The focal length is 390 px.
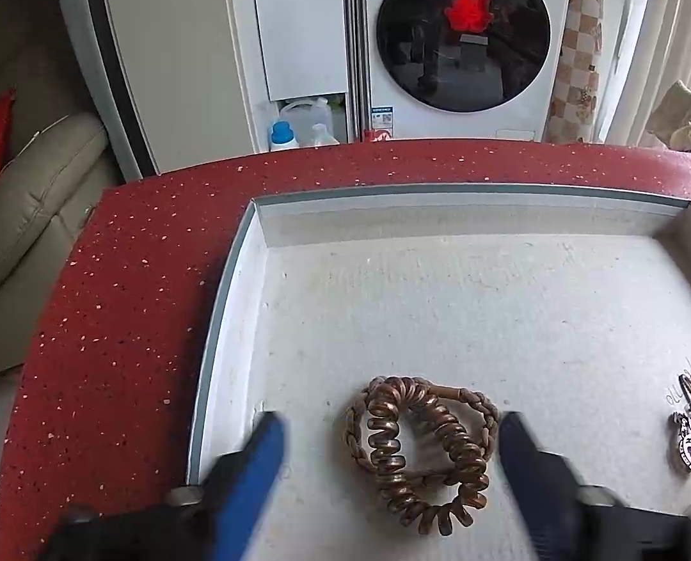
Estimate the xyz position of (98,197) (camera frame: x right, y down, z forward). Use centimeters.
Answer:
(-57.7, -20.3, 77.4)

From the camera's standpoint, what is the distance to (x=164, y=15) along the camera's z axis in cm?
58.7

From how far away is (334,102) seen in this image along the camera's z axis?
3.576ft

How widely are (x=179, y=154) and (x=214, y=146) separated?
90 mm

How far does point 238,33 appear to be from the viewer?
2.171 feet

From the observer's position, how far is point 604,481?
0.117m

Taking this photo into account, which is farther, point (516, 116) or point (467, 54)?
point (516, 116)

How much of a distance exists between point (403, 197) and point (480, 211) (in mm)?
45

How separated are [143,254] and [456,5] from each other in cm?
100.0

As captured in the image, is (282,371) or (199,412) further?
(282,371)

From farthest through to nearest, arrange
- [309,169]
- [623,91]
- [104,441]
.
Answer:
[623,91] → [309,169] → [104,441]

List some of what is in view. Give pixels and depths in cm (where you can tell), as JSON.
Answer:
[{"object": "washing machine", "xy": [463, 19], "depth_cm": 85.3}, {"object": "braided brown band", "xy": [484, 412]}, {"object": "white tray", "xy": [450, 212], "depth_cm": 21.0}, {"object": "copper-coloured spiral hair tie", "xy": [423, 469]}]

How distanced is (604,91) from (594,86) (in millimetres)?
82

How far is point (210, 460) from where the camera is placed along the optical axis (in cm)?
12.3

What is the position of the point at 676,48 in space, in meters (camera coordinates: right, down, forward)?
(0.848, -0.663, 0.635)

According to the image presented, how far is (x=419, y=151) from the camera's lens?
29.8cm

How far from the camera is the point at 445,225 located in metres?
0.216

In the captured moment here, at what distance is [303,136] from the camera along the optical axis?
1.058 m
